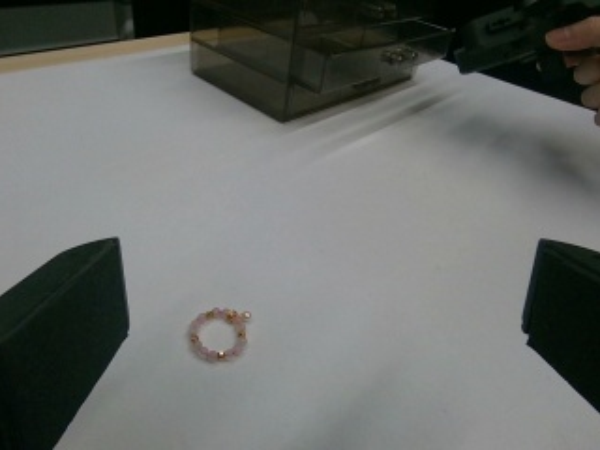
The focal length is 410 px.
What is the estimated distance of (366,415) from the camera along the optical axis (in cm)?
17.1

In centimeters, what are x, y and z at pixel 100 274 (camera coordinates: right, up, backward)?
(-3.7, -0.9, -7.5)

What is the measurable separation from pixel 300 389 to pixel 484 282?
0.14 metres

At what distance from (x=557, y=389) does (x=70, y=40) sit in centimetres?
185.0

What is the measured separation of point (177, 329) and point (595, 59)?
1.208 ft

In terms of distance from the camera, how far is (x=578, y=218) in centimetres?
31.6

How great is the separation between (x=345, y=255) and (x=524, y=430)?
0.12m

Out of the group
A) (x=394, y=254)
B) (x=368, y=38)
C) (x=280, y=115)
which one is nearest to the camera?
(x=394, y=254)

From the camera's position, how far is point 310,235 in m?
0.25

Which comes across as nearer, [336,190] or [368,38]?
[336,190]

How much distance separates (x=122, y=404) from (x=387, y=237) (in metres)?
0.17

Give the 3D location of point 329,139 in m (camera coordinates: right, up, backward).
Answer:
(0.025, 0.073, -0.349)

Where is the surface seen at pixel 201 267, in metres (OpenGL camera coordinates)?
(-0.053, -0.023, -0.218)

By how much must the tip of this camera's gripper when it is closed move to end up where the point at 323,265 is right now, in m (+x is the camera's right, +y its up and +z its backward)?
(0.007, -0.016, -0.121)

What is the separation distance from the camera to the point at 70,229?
22.3cm

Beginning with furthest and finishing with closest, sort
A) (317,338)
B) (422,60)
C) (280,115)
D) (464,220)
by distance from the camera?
(422,60) → (280,115) → (464,220) → (317,338)

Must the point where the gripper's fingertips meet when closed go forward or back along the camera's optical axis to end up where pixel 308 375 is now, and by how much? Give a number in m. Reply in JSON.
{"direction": "forward", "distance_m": 0.066}

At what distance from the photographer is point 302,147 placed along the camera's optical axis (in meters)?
0.33

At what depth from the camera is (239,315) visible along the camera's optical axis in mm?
198

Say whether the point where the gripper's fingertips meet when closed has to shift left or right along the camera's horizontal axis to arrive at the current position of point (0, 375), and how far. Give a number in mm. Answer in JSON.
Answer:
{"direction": "left", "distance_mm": 46}

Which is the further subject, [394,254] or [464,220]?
[464,220]

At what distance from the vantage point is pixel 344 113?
394 millimetres

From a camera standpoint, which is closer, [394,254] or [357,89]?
[394,254]

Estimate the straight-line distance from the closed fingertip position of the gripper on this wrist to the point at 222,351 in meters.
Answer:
0.09

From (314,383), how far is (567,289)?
0.12 meters

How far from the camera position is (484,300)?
23.3 centimetres

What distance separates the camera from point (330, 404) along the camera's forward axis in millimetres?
172
